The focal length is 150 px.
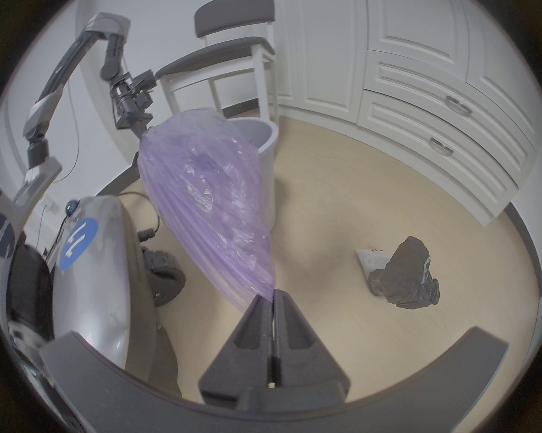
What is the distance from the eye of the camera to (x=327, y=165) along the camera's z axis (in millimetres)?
536

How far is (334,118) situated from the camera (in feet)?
2.226

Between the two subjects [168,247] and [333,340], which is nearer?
[333,340]

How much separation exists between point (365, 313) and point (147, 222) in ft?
2.400

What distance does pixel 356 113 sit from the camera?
0.554 meters

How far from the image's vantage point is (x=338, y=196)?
43.3 centimetres

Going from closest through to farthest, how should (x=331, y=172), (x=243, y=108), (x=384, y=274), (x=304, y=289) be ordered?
(x=384, y=274) → (x=304, y=289) → (x=331, y=172) → (x=243, y=108)

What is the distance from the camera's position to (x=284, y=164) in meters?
0.562

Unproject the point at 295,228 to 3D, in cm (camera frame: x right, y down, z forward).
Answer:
(6.4, 3.1, 38.1)

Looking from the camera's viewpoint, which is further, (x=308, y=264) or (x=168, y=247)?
(x=168, y=247)

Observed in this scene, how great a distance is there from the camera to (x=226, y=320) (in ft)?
0.859

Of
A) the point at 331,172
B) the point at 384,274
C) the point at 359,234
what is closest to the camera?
the point at 384,274

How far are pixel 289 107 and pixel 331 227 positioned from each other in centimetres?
92.7

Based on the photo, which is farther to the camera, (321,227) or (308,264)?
(321,227)

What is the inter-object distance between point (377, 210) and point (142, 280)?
1.826ft

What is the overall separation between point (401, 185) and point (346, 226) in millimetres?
334

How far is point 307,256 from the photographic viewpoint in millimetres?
332

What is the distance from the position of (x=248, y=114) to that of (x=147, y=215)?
3.656 ft

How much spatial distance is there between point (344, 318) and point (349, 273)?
0.099 metres

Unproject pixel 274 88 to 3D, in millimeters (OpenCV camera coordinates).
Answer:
(16, -665, 605)

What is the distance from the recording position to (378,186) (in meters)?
0.443

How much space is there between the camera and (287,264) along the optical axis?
32.6 centimetres

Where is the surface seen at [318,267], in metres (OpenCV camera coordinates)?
(0.106, 0.114, 0.312)
